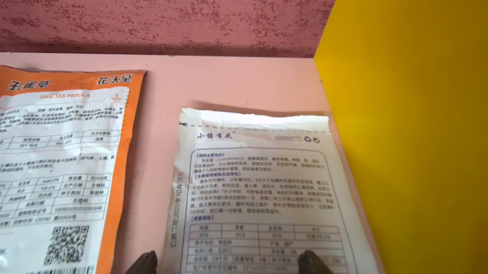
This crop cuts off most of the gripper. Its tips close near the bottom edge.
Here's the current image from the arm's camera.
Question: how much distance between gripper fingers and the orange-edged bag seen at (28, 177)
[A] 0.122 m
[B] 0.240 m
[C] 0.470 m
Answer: A

